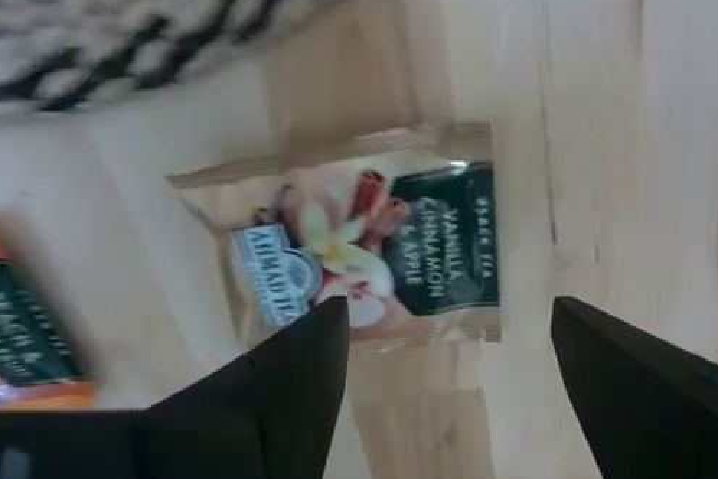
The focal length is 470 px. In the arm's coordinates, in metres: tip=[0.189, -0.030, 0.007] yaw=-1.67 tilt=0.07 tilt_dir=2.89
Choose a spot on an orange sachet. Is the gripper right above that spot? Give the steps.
Orange sachet: pixel (2, 335)
Going straight down, the gripper lands at: (447, 268)
Error right in the picture: about -0.127 m
Error up in the picture: about -0.021 m
Picture right, in the arm's axes = (cos(yaw), sin(yaw)) = (cos(-1.67), sin(-1.67)) = (-0.099, -0.995)
Picture up, in the arm's axes = (-sin(yaw), cos(yaw)) = (0.995, -0.099)
Move = error right * picture right + error up * picture up = -0.127 * (-0.099, -0.995) + (-0.021) * (0.995, -0.099) = (-0.008, 0.128) m
New position = tip + move = (0.189, -0.030) + (-0.008, 0.128) = (0.181, 0.098) m
Length of the move = sqrt((-0.008)^2 + 0.128^2) = 0.128 m
Lined up (within 0.02 m)? 0.128 >= 0.02, so no
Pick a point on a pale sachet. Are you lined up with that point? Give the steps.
Pale sachet: pixel (369, 243)
Going straight down, the gripper lands at: (447, 268)
Error right in the picture: about -0.021 m
Error up in the picture: about 0.008 m
Picture right, in the arm's axes = (cos(yaw), sin(yaw)) = (cos(-1.67), sin(-1.67)) = (-0.099, -0.995)
Picture up, in the arm's axes = (-sin(yaw), cos(yaw)) = (0.995, -0.099)
Move = error right * picture right + error up * picture up = -0.021 * (-0.099, -0.995) + 0.008 * (0.995, -0.099) = (0.010, 0.020) m
New position = tip + move = (0.189, -0.030) + (0.010, 0.020) = (0.199, -0.010) m
Length of the move = sqrt(0.010^2 + 0.020^2) = 0.022 m
Lined up (within 0.02 m)? 0.022 >= 0.02, so no
